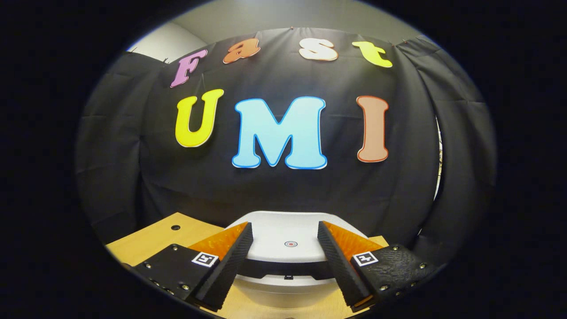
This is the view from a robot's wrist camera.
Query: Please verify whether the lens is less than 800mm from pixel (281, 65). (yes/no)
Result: yes
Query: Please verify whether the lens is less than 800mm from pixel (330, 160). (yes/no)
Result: yes
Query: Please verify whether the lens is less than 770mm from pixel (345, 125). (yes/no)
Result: yes
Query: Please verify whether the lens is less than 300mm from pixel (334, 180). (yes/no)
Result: no
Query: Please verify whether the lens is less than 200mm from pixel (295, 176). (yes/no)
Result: no
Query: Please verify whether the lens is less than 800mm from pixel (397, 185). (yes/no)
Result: yes
